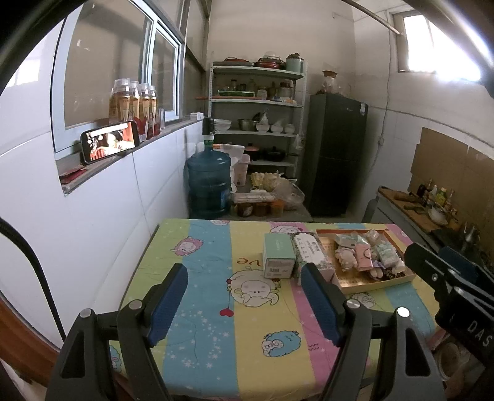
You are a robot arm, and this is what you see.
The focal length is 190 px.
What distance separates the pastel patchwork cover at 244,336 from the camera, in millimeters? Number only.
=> 297
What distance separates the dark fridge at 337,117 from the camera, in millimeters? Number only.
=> 1612
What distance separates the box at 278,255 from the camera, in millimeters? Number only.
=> 396
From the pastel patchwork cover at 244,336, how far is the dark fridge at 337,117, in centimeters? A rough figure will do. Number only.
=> 204
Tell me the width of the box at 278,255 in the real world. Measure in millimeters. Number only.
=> 70
